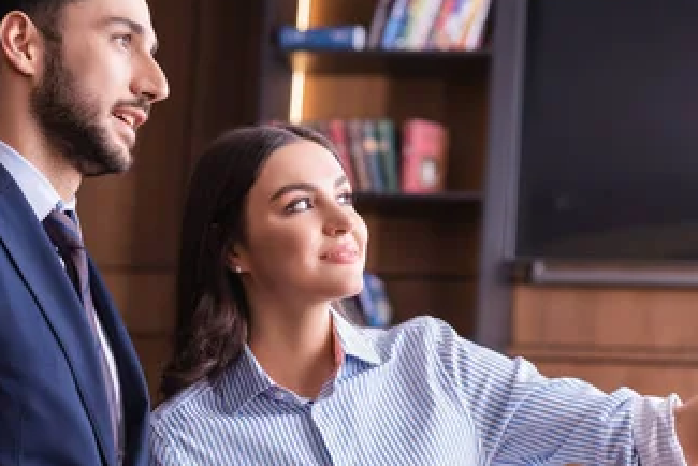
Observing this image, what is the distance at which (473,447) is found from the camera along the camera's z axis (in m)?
1.91

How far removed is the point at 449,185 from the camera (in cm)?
483

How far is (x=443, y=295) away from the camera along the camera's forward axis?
15.7 feet

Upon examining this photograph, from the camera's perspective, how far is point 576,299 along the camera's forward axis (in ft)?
15.1

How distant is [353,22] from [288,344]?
305 cm

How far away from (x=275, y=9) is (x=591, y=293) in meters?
1.33

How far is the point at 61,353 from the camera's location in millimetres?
1377

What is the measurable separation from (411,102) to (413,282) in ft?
1.92

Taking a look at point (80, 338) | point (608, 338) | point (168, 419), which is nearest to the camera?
point (80, 338)

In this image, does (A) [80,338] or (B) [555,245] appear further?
(B) [555,245]

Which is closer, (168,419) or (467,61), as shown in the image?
(168,419)

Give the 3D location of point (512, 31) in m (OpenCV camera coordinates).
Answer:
(0.50, -0.62, 4.62)

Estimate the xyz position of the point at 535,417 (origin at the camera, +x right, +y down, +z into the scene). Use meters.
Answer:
(0.24, 0.24, 1.91)

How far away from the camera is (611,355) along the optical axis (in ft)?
14.9

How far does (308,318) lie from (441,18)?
9.01 feet

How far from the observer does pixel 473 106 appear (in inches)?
190

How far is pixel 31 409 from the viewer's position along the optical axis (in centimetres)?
133

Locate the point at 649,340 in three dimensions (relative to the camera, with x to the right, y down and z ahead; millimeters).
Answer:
(915, 327, 4532)

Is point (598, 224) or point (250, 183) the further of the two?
point (598, 224)

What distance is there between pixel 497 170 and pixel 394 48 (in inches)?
19.3

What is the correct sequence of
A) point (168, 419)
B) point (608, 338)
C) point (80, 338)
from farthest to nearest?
point (608, 338) > point (168, 419) > point (80, 338)

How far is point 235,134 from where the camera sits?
84.3 inches

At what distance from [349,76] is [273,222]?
9.64ft
